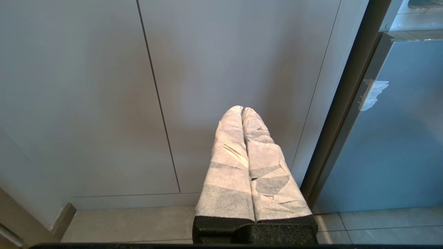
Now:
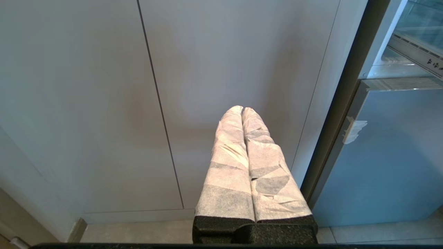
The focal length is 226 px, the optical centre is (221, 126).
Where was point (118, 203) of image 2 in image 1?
[109, 185]
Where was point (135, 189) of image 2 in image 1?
[126, 169]
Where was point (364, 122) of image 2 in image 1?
[385, 83]
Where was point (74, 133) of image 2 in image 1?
[54, 99]
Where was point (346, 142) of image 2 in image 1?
[362, 109]
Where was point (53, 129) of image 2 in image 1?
[29, 93]
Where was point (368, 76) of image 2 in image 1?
[391, 28]
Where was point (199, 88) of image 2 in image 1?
[196, 42]
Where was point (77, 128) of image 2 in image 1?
[57, 93]
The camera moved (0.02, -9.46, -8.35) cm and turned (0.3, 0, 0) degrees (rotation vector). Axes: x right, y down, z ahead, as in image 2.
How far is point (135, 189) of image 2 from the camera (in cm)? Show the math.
Same point in image 1: (126, 169)
Lens distortion: small
Corrected for the turn = (126, 169) rotated by (-0.3, 0, 0) degrees = (126, 170)
Parallax in y = 170 - 189 = -19 px
Pixels from centre = 170 - 126 = 44 px
Depth = (focal length · move down - pixels from centre · move ahead) / parallax = (226 · (-9.46) - 44 · (-8.35)) / (-19) = (-2137.96 - (-367.4)) / (-19) = -1770.56 / (-19) = 93.2 cm
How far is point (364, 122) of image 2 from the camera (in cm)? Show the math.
Same point in image 1: (385, 83)
Lens distortion: small
Corrected for the turn = (385, 83) rotated by (-0.3, 0, 0) degrees = (385, 84)
Parallax in y = 84 - 122 = -38 px
Pixels from centre = 84 - 126 = -42 px
Depth = (focal length · move down - pixels from centre · move ahead) / parallax = (226 · (-9.46) - (-42) · (-8.35)) / (-38) = (-2137.96 - 350.7) / (-38) = -2488.66 / (-38) = 65.5 cm
